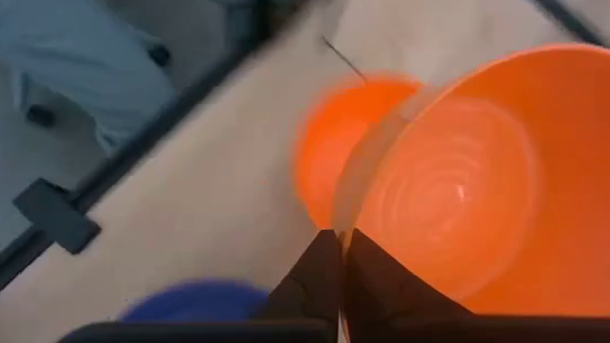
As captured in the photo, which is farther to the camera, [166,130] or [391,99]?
[166,130]

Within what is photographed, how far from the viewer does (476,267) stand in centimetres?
15.3

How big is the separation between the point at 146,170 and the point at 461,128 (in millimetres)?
240

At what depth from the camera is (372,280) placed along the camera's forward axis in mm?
72

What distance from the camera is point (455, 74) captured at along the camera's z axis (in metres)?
0.369

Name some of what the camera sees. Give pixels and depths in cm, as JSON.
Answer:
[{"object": "blue bowl", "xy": [190, 304], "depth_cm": 18.2}, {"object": "orange mini bowl", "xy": [508, 181], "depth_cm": 14.9}]

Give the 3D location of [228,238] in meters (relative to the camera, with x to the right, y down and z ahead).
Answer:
(-0.060, 0.052, 0.282)

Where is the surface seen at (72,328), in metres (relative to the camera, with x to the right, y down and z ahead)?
(-0.166, 0.112, 0.252)

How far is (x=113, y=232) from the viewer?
0.895ft

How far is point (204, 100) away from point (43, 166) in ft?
3.241

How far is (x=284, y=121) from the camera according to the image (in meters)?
0.309

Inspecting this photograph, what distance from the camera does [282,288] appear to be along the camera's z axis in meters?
0.068

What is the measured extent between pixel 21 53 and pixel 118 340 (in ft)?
2.082

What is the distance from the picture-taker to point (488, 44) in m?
0.386

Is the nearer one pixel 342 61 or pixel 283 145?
pixel 283 145

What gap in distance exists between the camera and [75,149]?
1.066 m

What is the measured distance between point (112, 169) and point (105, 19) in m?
0.379

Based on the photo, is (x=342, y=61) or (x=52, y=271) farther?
(x=342, y=61)
